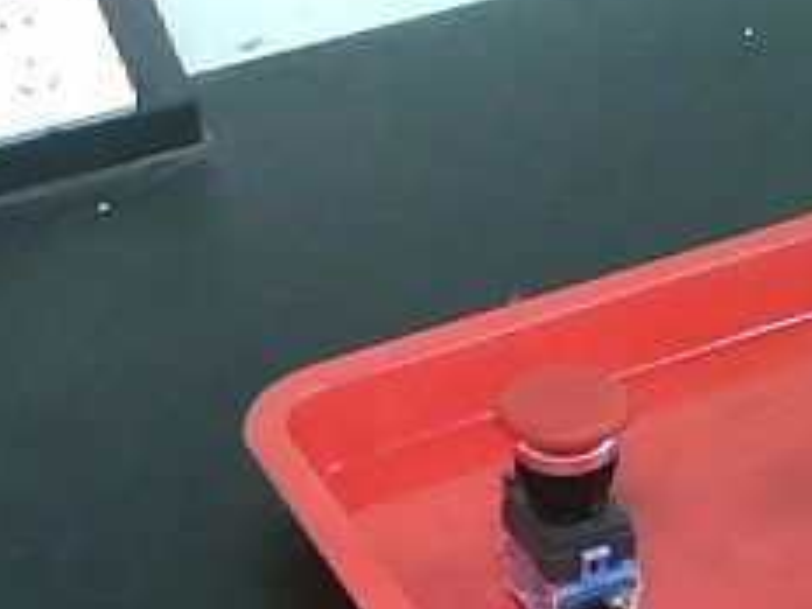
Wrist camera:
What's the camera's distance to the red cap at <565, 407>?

I'd estimate 485 mm.

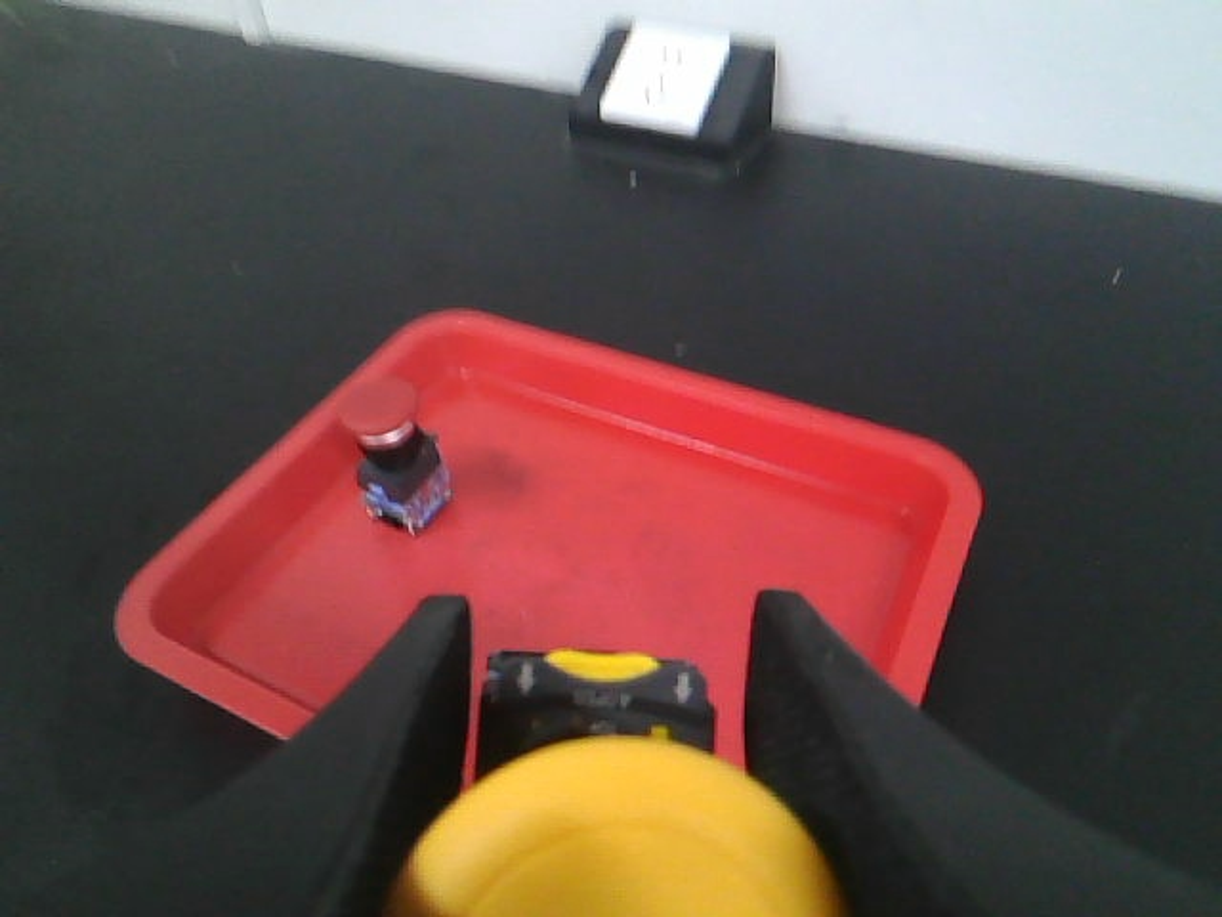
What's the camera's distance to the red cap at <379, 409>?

I'd estimate 438 mm.

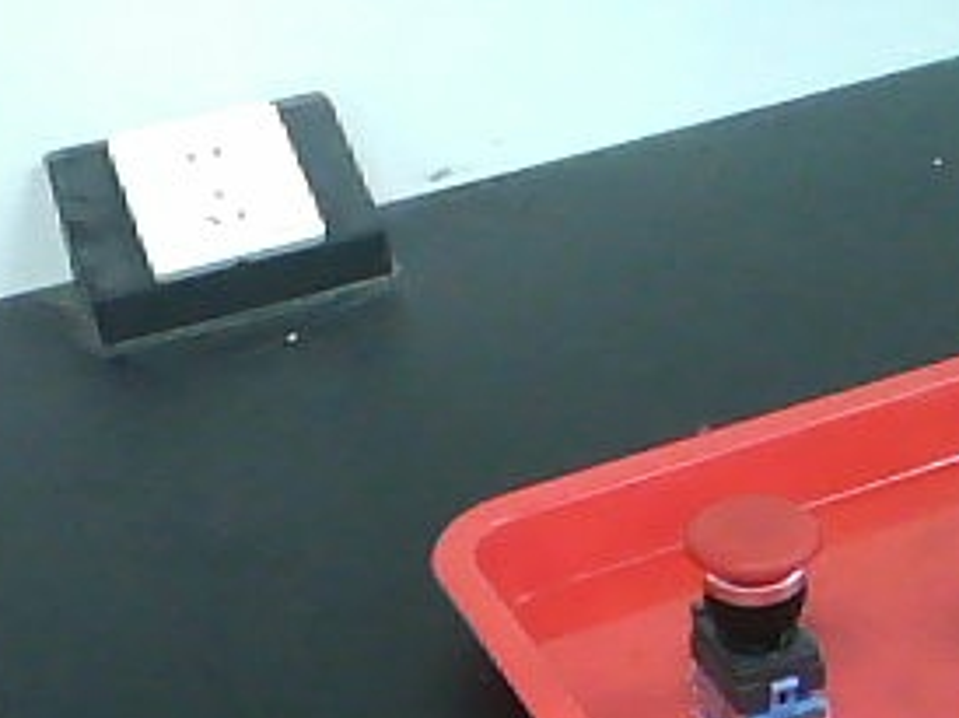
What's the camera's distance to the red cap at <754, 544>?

I'd estimate 484 mm.

